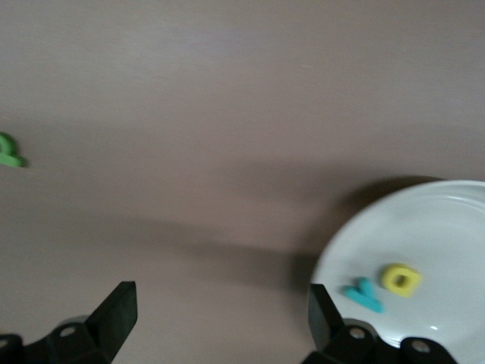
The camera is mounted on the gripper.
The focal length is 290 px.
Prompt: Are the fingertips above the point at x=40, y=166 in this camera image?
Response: no

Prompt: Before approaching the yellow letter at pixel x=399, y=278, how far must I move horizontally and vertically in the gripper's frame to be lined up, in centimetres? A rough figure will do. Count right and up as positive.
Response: +14, -3

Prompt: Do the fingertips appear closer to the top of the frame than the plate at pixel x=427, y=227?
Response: no

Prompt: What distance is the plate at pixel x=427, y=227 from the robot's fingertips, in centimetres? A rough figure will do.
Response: 17

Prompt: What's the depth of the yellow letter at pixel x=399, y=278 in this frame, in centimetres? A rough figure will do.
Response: 24

